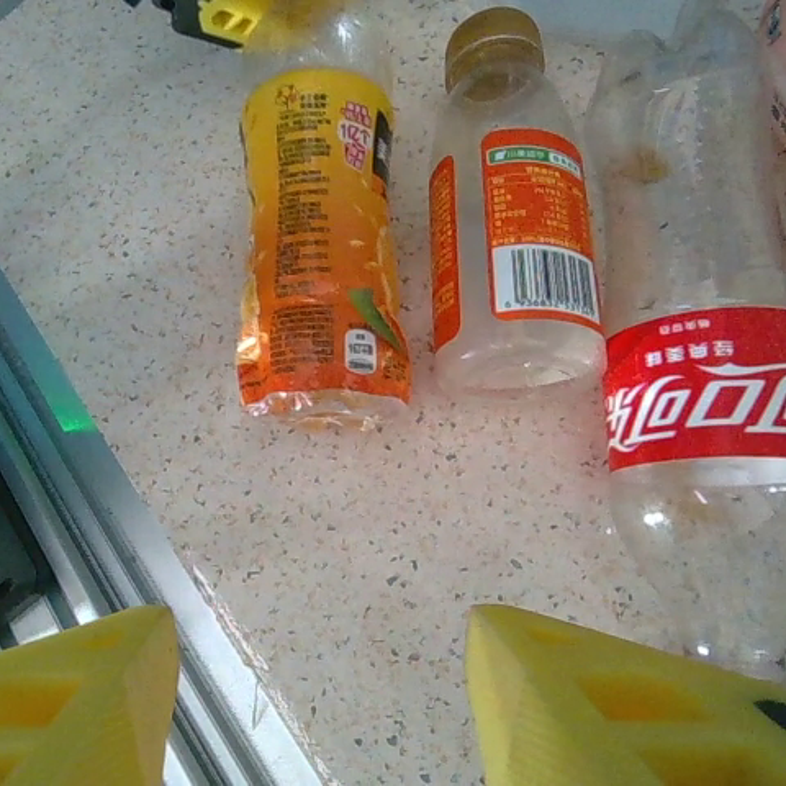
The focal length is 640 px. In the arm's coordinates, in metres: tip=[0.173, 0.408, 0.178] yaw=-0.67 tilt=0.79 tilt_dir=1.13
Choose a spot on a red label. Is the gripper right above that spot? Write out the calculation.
Red label: pixel (713, 383)
Spot straight below the gripper: (412, 614)
Offset right in the picture ≈ 0.096 m
Offset up in the picture ≈ 0.066 m
Picture right, in the arm's axes = (cos(yaw), sin(yaw)) = (cos(-0.67), sin(-0.67)) = (0.784, -0.621)
Picture up, in the arm's axes = (-sin(yaw), cos(yaw)) = (0.621, 0.784)
Move = offset right × picture right + offset up × picture up = 0.096 × (0.784, -0.621) + 0.066 × (0.621, 0.784) = (0.116, -0.008) m
Goal = tip + move = (0.173, 0.408) + (0.116, -0.008) = (0.289, 0.400) m
Length of the move = √(0.116² + (-0.008)²) = 0.116 m
Lined up (within 0.02 m)? 0.116 ≥ 0.02, so no
